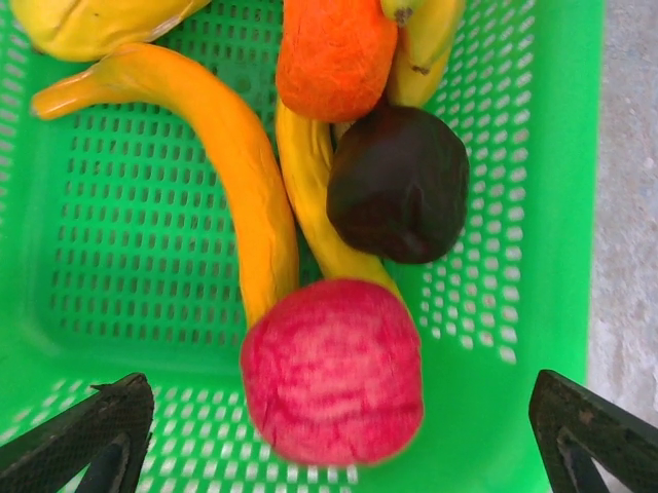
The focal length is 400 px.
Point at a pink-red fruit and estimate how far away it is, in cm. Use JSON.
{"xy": [331, 371], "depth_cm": 12.5}
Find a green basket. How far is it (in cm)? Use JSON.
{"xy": [134, 258], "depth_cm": 20.5}
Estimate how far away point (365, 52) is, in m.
0.14
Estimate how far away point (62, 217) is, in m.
0.20
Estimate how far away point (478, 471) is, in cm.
13.3
